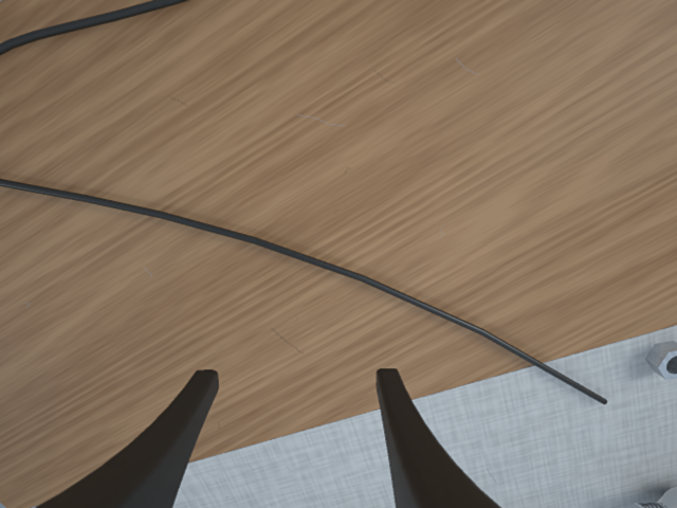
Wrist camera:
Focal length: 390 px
(1) What depth does the camera see the nut at pixel (x=661, y=358) at (m)? Return JSON.
Solution: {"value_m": 0.193}
(2) What's farther from the viewpoint: pixel (x=415, y=67) or pixel (x=344, y=392)? Return JSON.
Solution: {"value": "pixel (x=344, y=392)"}
(3) Compute the depth of pixel (x=436, y=334) in camera coordinates. In m, please. Return JSON.
Solution: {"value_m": 0.193}
(4) How far is pixel (x=329, y=506) from me, looking through this camera (m)? Return JSON.
Solution: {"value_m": 0.222}
(5) So how far away from us is pixel (x=534, y=189) in this picture (m)? Return JSON.
Solution: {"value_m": 0.174}
